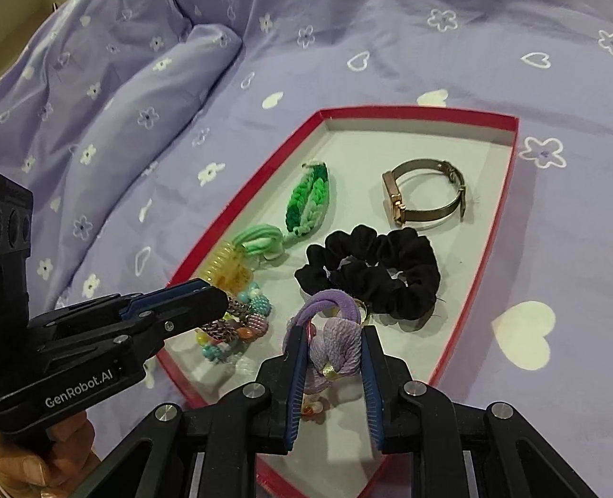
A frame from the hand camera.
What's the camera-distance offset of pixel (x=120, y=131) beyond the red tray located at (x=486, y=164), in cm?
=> Roughly 27.0 centimeters
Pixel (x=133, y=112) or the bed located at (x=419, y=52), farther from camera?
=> Pixel (x=133, y=112)
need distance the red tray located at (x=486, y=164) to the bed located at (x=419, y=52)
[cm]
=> Roughly 21.3 centimeters
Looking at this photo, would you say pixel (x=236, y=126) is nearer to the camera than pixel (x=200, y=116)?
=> Yes
